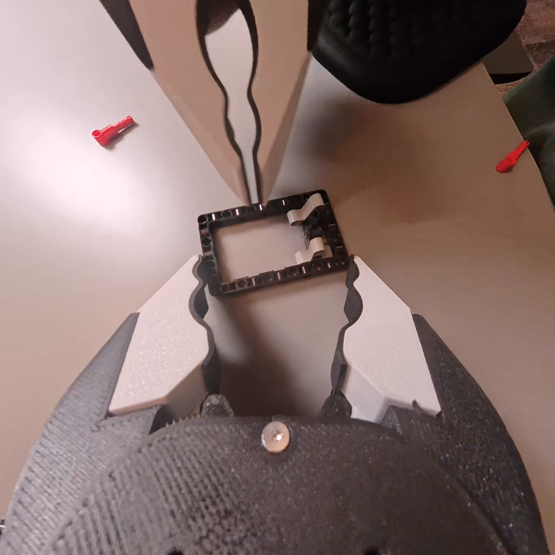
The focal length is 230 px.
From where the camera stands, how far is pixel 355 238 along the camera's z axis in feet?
0.517

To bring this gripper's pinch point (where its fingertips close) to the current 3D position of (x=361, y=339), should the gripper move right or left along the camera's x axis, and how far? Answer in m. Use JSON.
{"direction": "right", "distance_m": 0.028}

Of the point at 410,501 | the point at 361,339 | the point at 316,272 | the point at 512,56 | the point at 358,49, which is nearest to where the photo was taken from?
the point at 410,501

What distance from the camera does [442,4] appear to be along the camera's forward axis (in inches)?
7.37

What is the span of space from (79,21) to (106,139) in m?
0.146

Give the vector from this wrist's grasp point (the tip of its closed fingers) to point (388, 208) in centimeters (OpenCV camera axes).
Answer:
(7.8, -3.4, 1.1)

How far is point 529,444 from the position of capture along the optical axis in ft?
0.411

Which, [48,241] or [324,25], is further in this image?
[324,25]

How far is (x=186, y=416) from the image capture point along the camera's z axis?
68 mm

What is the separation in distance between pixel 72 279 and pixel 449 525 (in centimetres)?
20.0

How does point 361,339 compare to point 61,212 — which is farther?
point 61,212

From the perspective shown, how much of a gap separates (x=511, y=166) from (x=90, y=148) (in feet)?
1.023

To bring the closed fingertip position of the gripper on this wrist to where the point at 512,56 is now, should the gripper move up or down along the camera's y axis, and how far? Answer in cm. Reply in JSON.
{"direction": "up", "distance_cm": 26.5}

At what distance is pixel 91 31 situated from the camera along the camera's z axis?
21.0 cm

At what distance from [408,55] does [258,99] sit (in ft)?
0.536

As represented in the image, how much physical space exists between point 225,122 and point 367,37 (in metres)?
0.170

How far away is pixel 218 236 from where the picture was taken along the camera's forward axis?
0.519ft

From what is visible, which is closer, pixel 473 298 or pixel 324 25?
pixel 473 298

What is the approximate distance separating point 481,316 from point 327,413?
0.468 feet

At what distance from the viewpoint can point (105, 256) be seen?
6.08 inches

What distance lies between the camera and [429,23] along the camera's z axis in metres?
0.182

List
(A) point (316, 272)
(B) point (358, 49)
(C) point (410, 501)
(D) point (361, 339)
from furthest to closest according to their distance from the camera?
1. (B) point (358, 49)
2. (A) point (316, 272)
3. (D) point (361, 339)
4. (C) point (410, 501)

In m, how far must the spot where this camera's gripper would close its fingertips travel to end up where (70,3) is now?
0.319

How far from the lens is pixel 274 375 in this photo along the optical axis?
13.5cm

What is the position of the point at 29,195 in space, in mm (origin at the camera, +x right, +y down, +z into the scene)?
(-177, -58, 166)

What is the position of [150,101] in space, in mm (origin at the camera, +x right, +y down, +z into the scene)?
(-103, -142, 189)

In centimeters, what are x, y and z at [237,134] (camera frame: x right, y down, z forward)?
(-3.1, -11.1, 18.0)
